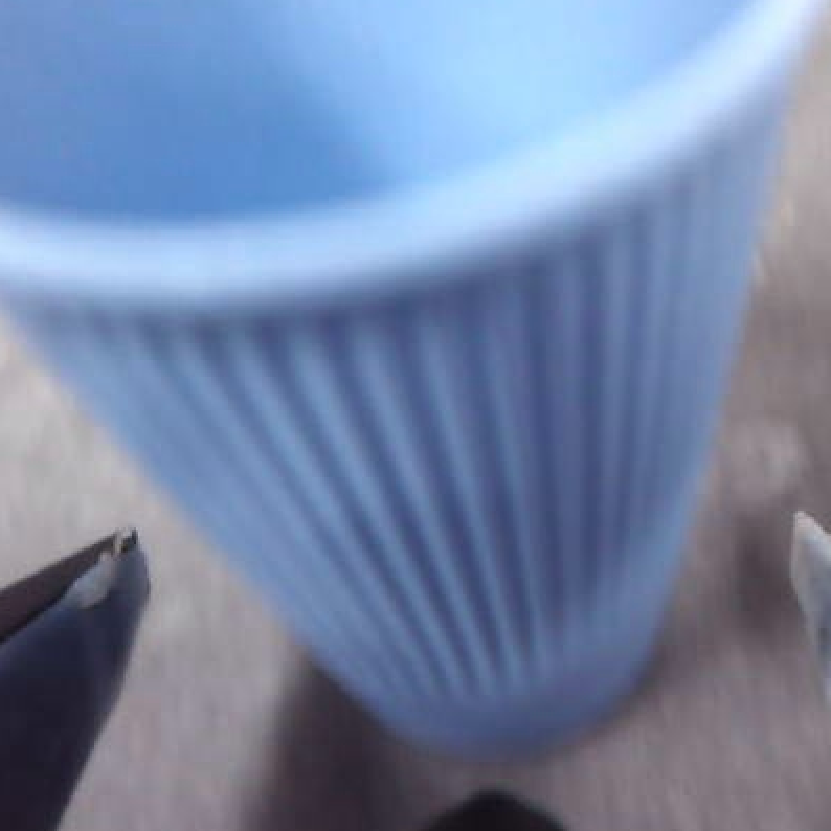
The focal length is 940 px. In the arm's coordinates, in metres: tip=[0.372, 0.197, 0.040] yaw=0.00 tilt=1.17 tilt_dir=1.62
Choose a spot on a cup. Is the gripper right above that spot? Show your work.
Cup: pixel (358, 183)
Spot straight below the gripper: (492, 649)
Offset right in the image ≈ -0.010 m
Offset up in the image ≈ 0.019 m
Image right, in the arm's axes = (cos(yaw), sin(yaw)) = (cos(0.00), sin(0.00)) = (1.000, 0.000)
Image up, in the arm's axes = (-sin(yaw), cos(yaw)) = (0.000, 1.000)
Move = offset right × image right + offset up × image up = -0.010 × (1.000, 0.000) + 0.019 × (0.000, 1.000) = (-0.010, 0.019) m
Target = tip + move = (0.372, 0.197) + (-0.010, 0.019) = (0.362, 0.216) m
Length of the move = √((-0.010)² + 0.019²) = 0.021 m
Lined up (within 0.02 m)? 0.021 ≥ 0.02, so no
